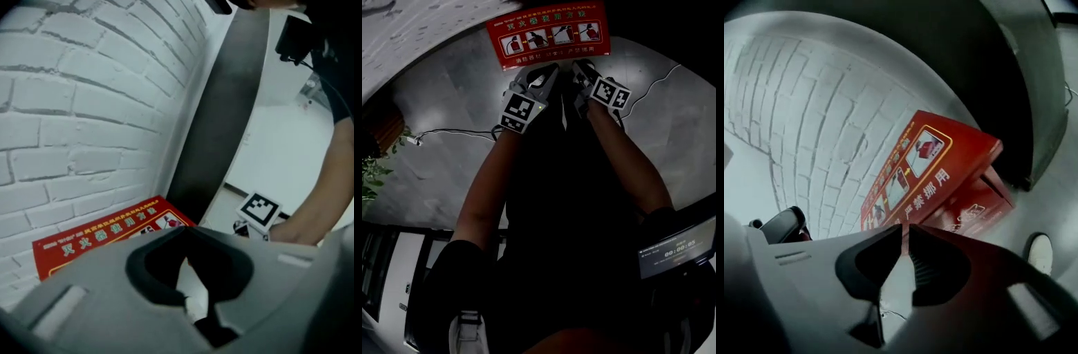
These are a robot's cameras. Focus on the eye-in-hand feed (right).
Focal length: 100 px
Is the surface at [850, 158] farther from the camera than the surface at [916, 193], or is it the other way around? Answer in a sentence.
Of the surface at [850, 158] and the surface at [916, 193], the one sitting further away is the surface at [850, 158].
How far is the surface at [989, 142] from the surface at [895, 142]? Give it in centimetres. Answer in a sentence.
The Euclidean distance from the surface at [989, 142] to the surface at [895, 142] measures 27.1 centimetres.
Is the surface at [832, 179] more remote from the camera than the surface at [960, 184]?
Yes
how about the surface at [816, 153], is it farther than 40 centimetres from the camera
No
